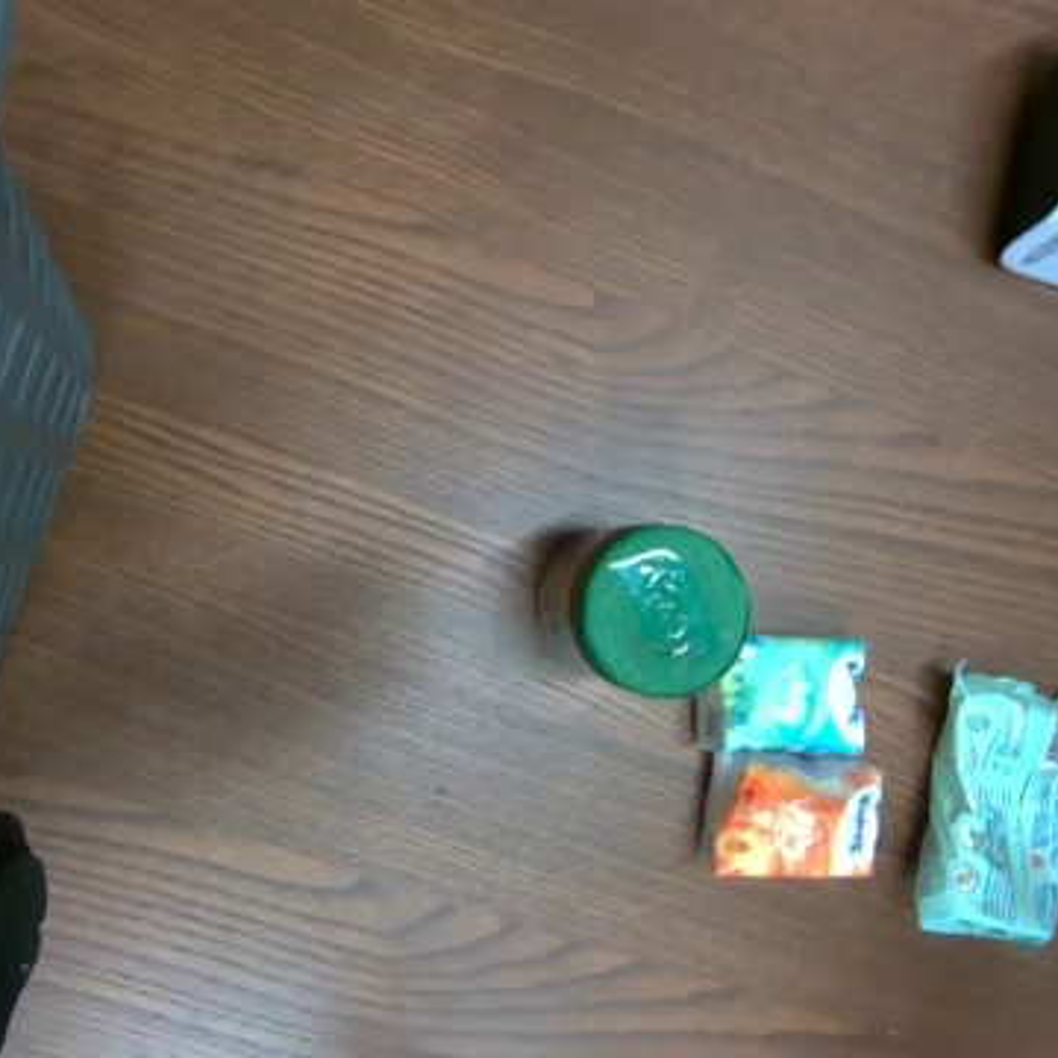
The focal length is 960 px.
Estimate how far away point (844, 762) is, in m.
0.43
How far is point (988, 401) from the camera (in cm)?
47.7
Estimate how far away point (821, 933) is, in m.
0.45
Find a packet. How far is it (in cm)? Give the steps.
Location: (1018, 736)
Opposite edges: (985, 937), (1021, 684)
Apparent size = sqrt((1021 - 985)^2 + (937 - 684)^2) = 256 px
Real size: about 11.7 cm
Depth = focal length * real size / apparent size = 960 * 11.7 / 256 = 43.9 cm
